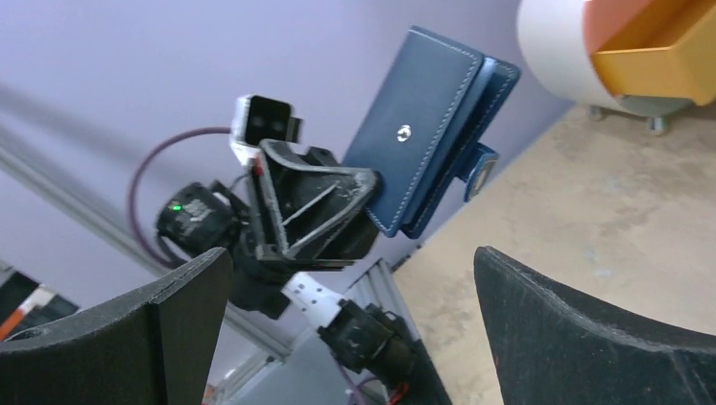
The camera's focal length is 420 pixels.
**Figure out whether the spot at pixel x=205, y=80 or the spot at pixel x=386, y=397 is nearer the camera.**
spot at pixel x=386, y=397

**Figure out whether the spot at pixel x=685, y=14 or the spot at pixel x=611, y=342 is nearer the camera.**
spot at pixel x=611, y=342

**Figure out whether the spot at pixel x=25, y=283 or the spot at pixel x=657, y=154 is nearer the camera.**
spot at pixel x=657, y=154

